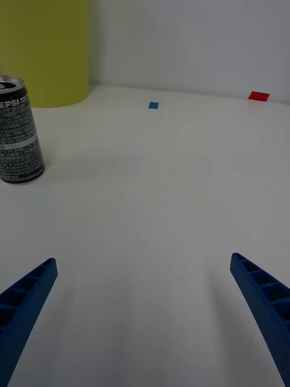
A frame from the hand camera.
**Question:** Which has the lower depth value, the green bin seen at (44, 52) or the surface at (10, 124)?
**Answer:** surface at (10, 124)

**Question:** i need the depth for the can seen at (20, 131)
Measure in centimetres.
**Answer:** 23.4

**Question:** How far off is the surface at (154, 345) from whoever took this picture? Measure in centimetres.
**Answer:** 15.3

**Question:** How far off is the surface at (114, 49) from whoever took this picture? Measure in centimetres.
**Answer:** 52.6

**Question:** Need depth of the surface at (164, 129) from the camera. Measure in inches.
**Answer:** 16.0

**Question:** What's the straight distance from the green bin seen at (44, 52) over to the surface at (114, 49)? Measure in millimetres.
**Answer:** 196

